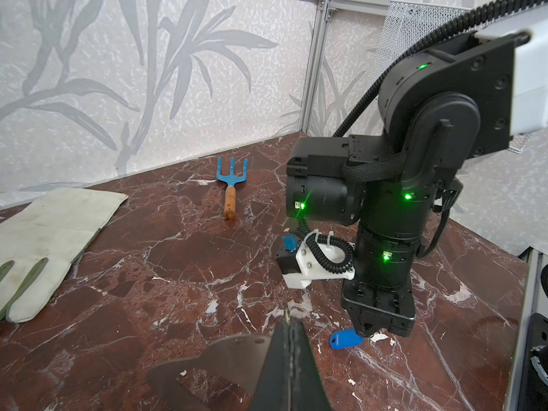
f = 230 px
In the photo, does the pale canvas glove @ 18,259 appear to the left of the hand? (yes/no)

Yes.

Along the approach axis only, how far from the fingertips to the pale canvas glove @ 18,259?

7.6 in.

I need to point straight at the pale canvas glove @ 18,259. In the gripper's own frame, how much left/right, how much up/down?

14.9 in left, 4.7 in down.

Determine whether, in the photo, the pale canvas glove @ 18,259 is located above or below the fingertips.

Above.

